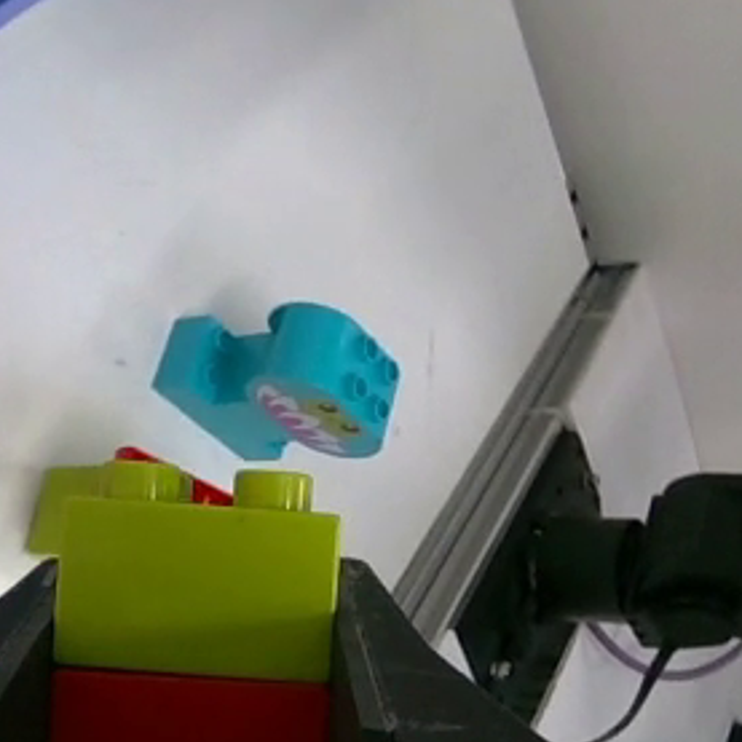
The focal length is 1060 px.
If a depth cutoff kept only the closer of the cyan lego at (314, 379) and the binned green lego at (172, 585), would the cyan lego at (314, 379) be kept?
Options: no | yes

no

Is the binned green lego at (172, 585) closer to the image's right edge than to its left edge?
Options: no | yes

no

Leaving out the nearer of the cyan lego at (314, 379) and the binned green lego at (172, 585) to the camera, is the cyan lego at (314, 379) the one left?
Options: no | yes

yes

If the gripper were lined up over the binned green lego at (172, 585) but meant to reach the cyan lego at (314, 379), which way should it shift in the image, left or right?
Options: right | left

right

